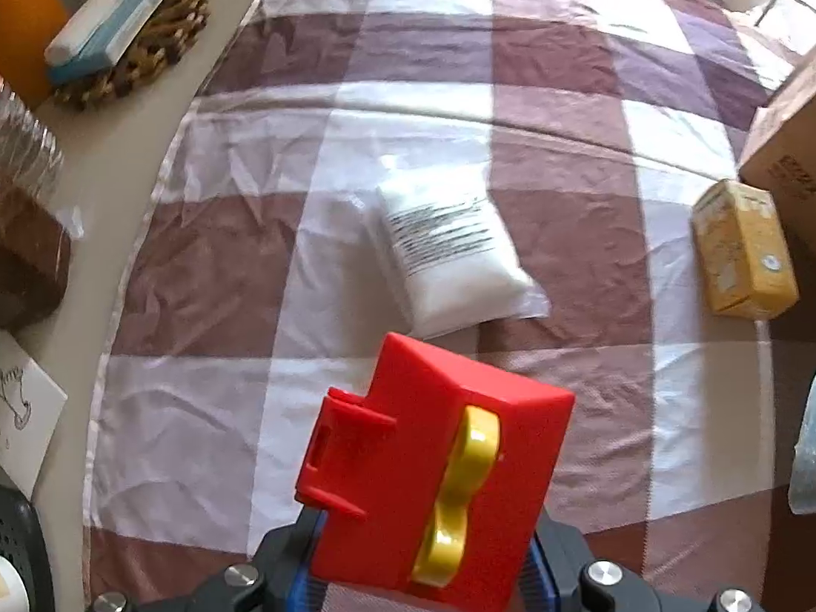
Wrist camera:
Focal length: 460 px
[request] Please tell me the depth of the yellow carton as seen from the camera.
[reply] roughly 0.219 meters
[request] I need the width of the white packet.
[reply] roughly 0.058 meters
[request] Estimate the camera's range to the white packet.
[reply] roughly 0.214 meters
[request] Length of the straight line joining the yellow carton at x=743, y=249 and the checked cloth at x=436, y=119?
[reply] roughly 0.215 meters
